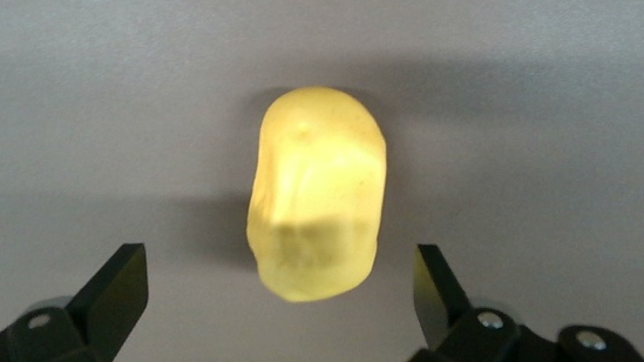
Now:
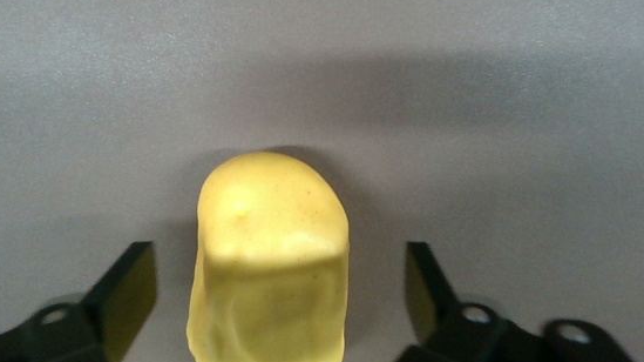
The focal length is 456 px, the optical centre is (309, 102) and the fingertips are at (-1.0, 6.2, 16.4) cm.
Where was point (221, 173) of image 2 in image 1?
[284, 100]
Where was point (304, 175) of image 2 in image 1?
[355, 105]
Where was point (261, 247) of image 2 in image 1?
[319, 156]
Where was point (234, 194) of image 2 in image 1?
[297, 116]
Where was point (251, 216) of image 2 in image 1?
[312, 133]
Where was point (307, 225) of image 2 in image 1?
[357, 141]
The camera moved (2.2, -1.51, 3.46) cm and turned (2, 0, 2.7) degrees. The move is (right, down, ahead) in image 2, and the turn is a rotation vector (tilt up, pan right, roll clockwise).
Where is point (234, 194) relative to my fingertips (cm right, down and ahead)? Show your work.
In image 1: (297, 116)
Lens distortion: small
Without the rotation = (297, 116) rotated by (-2, 0, -2.7) degrees = (298, 133)
Shift in x = 298 − 234 = 64 px
Pixels from centre = 298 − 309 = -11 px
Depth = (focal length × move right − pixels from centre × move ahead) ÷ shift = (456 × 2.2 − (-11) × 3.46) ÷ 64 = (1003.2 − (-38.06)) ÷ 64 = 1041.26 ÷ 64 = 16.3 cm
Right of the camera = (x − centre x) × depth ÷ focal length = (234 − 309) × 16.3 ÷ 456 = -2.7 cm
Down from the camera = (y − centre y) × depth ÷ focal length = (194 − 102) × 16.3 ÷ 456 = 3.3 cm
From the fingertips = (right, down, depth) − fingertips = (-2.7, 3.3, 16.3) − (-1.0, 6.2, 16.4) = (-1.7, -2.9, -0.1) cm
Would closing now pinch that exact spot? no
